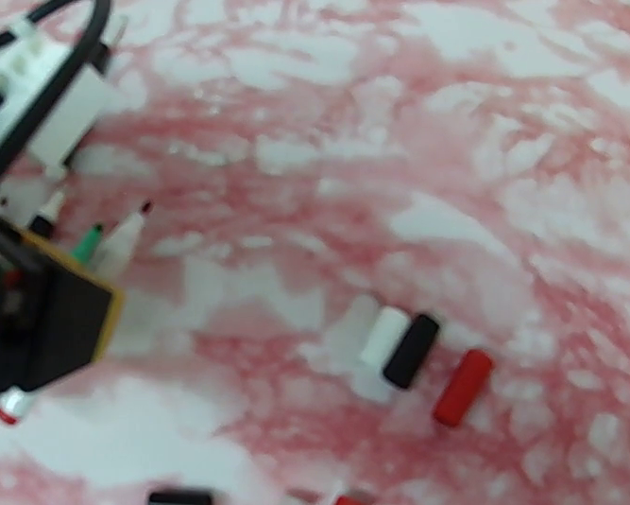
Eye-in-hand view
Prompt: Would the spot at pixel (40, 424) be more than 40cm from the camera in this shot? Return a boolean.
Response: false

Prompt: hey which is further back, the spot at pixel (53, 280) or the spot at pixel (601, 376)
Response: spot at pixel (601, 376)

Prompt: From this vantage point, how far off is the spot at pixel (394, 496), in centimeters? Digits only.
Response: 29.1

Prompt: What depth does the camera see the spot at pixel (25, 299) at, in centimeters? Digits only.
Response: 21.0

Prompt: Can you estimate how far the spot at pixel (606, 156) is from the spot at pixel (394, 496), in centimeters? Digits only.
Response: 23.8

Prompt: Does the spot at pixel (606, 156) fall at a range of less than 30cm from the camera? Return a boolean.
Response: false

